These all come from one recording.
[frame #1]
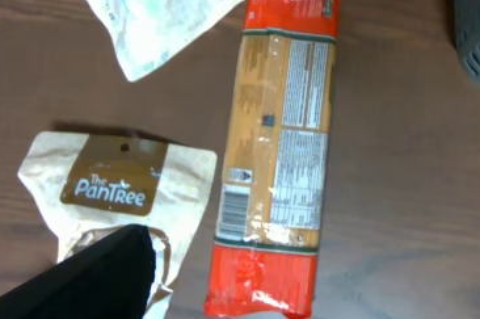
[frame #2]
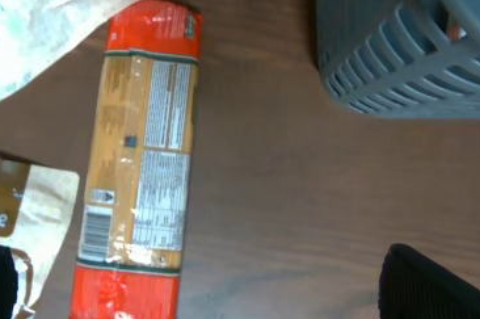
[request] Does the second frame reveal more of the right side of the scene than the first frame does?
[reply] yes
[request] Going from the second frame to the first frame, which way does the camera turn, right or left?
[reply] left
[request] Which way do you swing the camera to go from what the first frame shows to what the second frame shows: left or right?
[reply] right
